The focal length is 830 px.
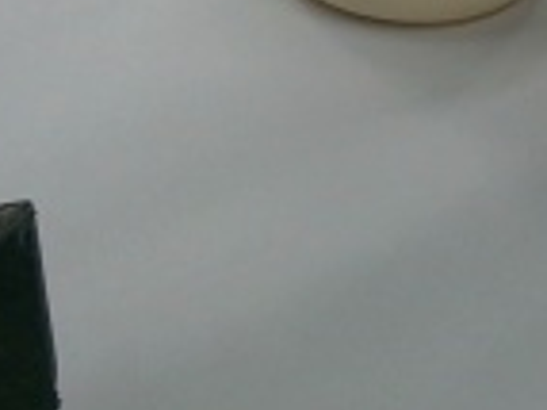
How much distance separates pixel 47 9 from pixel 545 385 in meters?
0.21

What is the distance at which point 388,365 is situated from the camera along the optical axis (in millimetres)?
184

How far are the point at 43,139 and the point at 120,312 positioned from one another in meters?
0.07

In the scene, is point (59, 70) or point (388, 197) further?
point (59, 70)

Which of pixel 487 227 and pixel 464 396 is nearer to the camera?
pixel 464 396

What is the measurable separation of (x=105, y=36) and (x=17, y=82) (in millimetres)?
33

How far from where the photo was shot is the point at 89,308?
0.20 m

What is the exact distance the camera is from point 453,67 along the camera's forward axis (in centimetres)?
26.0

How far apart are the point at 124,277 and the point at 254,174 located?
46 millimetres

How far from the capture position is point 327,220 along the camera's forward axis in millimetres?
216

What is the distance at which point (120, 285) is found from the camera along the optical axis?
204 mm

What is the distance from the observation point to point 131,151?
23.8cm

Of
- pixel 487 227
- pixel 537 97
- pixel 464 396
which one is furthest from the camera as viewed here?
pixel 537 97

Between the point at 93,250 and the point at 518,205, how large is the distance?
109 millimetres

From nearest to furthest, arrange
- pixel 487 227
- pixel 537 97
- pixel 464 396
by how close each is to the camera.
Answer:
pixel 464 396
pixel 487 227
pixel 537 97

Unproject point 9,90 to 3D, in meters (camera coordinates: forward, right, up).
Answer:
(0.260, -0.078, 0.035)

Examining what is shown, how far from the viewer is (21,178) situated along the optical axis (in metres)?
0.23

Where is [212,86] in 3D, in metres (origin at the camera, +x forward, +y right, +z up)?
(0.258, -0.018, 0.037)

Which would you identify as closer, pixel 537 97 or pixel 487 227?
pixel 487 227

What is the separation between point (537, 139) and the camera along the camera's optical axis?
0.23m

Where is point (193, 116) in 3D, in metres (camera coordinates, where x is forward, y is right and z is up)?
(0.247, -0.023, 0.026)

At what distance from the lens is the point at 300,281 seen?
0.663ft

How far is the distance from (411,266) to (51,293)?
8.5cm
